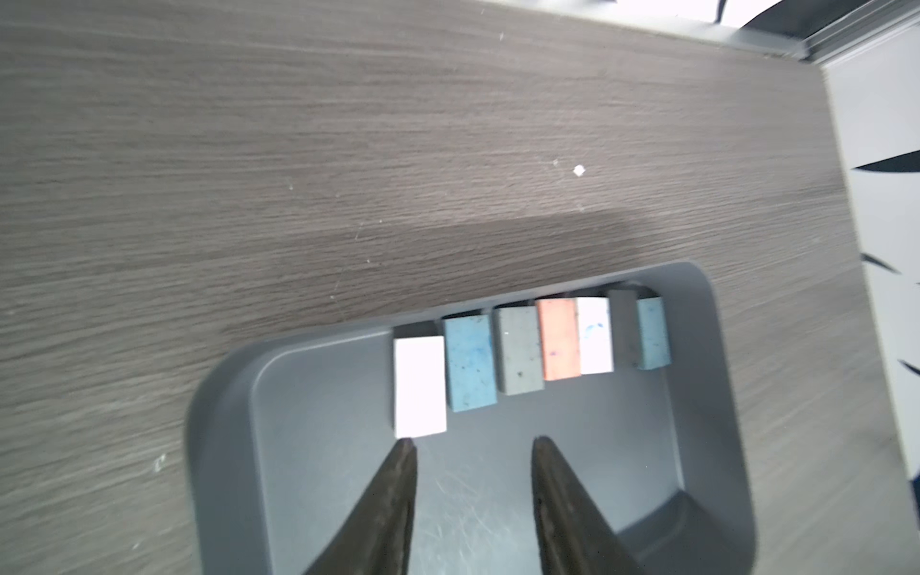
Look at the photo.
To grasp the white eraser seen at <419, 394>, the jaws have to slide left.
The fingertips would draw level with the speckled blue eraser seen at <467, 332> after a forward move of 75 millimeters.
The image puts the white eraser seen at <419, 394> at a depth of 155 millimeters.
